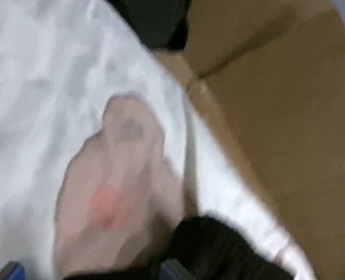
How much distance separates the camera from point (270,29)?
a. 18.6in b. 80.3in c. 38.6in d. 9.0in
a. 18.6in

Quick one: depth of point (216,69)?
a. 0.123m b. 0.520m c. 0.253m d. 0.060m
b. 0.520m

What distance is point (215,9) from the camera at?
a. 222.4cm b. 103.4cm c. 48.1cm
c. 48.1cm

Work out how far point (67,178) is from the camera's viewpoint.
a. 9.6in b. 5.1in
a. 9.6in

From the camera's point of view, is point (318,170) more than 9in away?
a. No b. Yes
b. Yes

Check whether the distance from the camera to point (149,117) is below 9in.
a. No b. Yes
a. No

